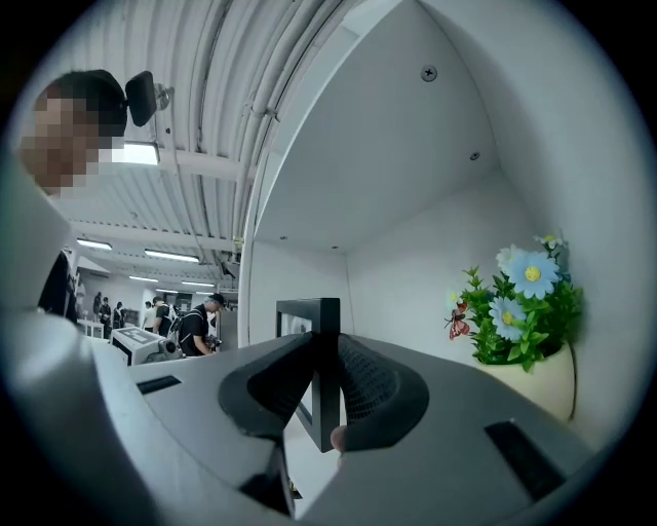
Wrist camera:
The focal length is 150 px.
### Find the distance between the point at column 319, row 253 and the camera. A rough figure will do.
~15in

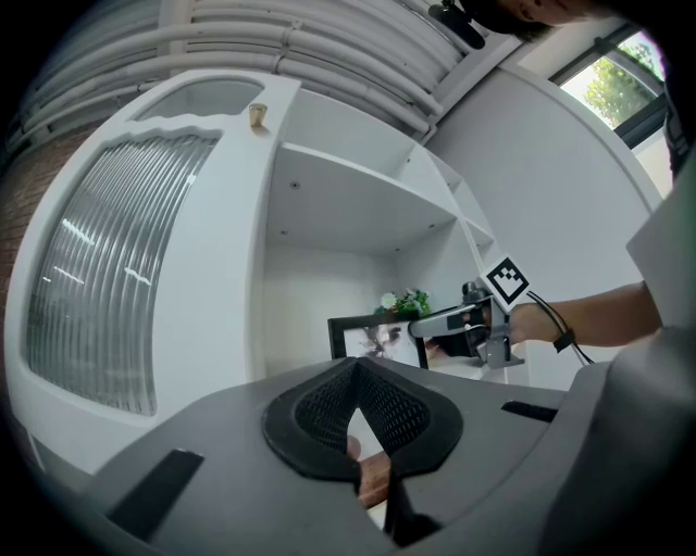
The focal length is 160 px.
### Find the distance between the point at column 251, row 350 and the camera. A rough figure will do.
~3in

